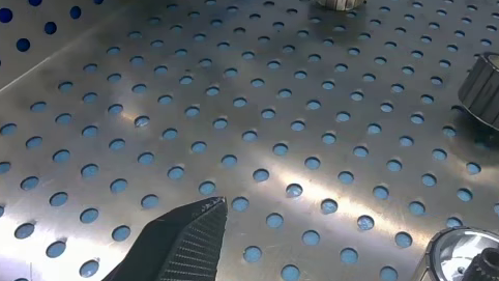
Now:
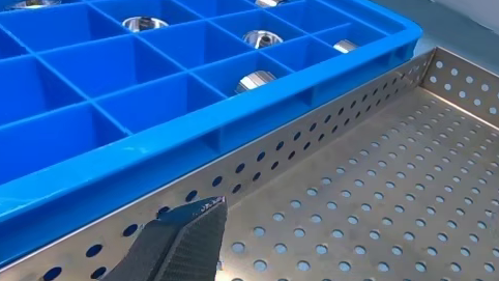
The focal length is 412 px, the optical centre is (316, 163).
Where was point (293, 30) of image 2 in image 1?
out of view
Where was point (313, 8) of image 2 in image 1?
out of view
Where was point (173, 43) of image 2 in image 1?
out of view
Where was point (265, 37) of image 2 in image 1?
out of view
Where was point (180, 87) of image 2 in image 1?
out of view
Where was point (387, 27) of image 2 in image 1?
out of view
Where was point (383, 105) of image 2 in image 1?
out of view
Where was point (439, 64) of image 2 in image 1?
out of view
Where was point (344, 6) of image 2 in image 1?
out of view
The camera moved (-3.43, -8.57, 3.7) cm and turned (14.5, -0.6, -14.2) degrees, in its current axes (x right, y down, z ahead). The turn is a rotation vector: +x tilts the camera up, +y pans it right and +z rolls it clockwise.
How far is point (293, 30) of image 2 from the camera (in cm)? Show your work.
In image 1: out of view, so can't triangulate
Depth by eye ≈ 34.3 cm
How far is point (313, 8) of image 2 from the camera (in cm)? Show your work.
In image 1: out of view, so can't triangulate
Depth by eye ≈ 39.2 cm
